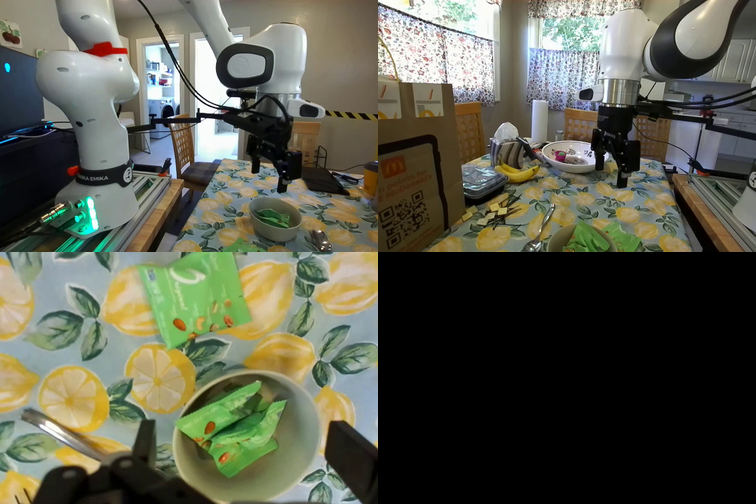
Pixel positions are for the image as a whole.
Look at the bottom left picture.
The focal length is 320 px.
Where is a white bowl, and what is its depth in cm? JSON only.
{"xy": [288, 464], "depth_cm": 33.0}
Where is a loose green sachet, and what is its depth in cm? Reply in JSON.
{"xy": [197, 294], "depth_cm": 29.8}
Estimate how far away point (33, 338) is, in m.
0.33
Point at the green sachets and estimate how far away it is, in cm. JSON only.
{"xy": [238, 429], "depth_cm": 31.0}
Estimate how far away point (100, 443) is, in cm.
36.7
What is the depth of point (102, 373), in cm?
34.1
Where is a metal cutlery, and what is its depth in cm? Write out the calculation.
Location: (62, 434)
Endpoints: (23, 412), (106, 458)
Span in pixels = √((106 - 23)² + (458 - 412)²) = 95 px
Real span ≈ 10.3 cm
Distance = focal length · real span / span in pixels = 320 · 10.3 / 95 = 34.7 cm
